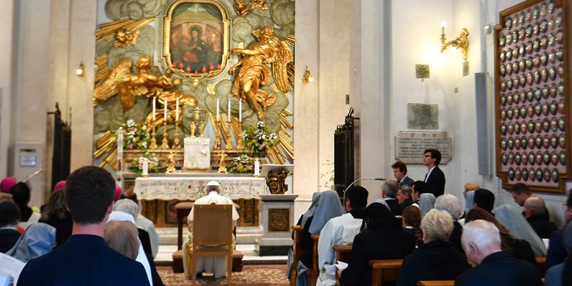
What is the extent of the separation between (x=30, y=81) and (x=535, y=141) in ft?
31.6

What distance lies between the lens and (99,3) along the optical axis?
16.0 m

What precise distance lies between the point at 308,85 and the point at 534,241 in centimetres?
1155

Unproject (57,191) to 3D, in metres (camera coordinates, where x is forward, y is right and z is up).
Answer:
(4.91, -1.96, -0.42)

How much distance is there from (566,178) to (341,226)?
3784mm

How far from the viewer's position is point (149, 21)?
1621cm

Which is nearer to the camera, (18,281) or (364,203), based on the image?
(18,281)

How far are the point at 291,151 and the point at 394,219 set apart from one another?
1123 cm

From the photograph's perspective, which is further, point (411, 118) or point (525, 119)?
point (411, 118)

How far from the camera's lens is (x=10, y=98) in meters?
11.3

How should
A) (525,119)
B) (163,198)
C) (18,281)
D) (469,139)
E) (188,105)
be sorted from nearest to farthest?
(18,281), (525,119), (469,139), (163,198), (188,105)

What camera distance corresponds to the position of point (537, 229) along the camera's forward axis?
6027mm

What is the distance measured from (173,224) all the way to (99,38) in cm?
601

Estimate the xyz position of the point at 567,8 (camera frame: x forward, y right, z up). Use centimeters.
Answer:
(794, 389, 187)

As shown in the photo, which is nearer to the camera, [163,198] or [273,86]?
[163,198]

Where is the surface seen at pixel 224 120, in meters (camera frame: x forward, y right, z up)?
(16.14, -1.72, 0.63)

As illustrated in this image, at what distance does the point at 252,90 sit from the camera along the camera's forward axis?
53.1 feet

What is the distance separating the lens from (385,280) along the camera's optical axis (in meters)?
4.90

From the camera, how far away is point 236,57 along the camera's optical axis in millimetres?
16522

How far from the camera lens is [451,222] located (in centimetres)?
400

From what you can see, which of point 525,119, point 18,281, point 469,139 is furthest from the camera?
point 469,139

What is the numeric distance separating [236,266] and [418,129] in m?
4.34

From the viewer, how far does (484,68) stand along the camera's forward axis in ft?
33.2
